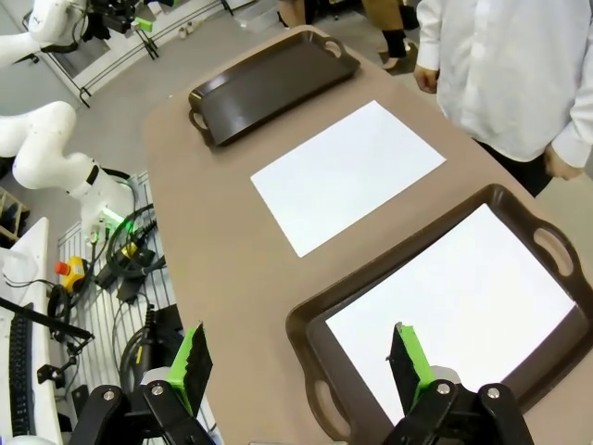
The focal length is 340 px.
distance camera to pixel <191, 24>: 3.463 m.
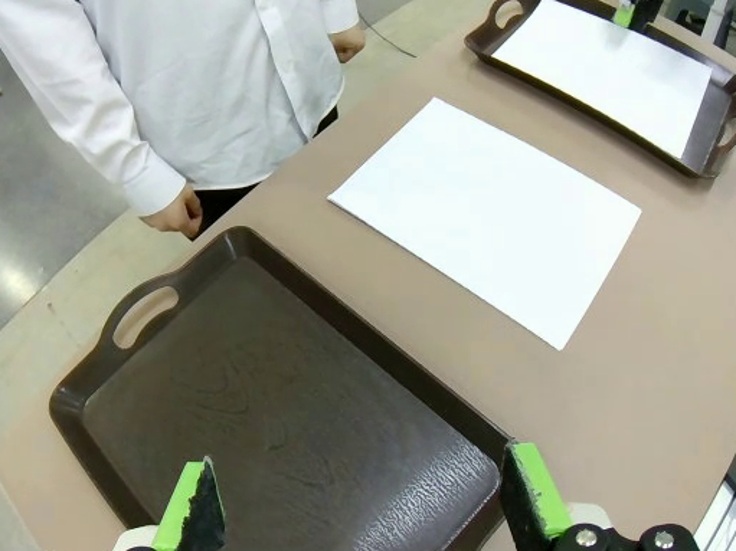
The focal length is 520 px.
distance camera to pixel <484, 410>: 0.454 m.
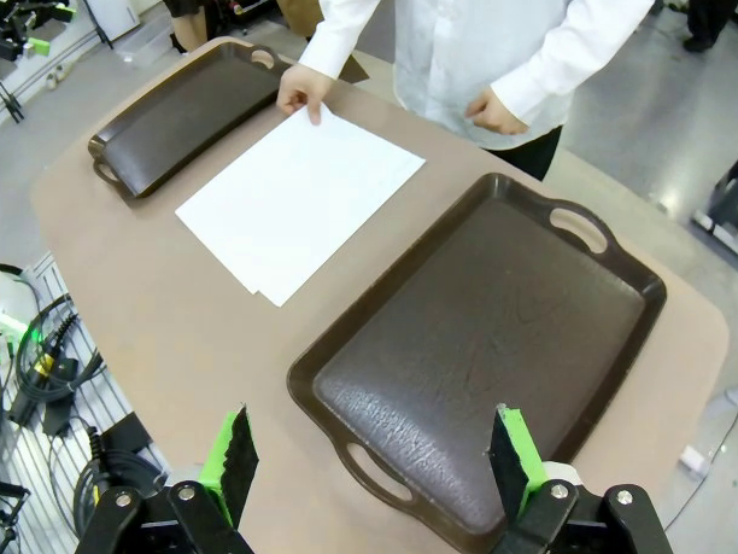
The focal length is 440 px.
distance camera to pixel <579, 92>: 1.893 m.
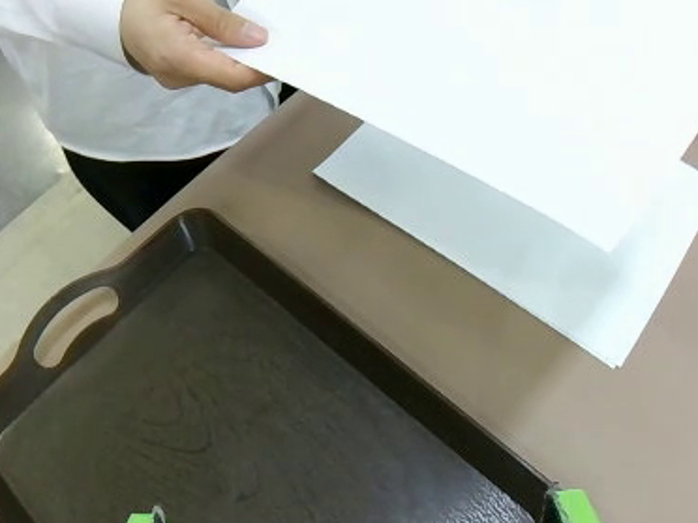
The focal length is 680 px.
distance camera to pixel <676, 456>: 0.437 m.
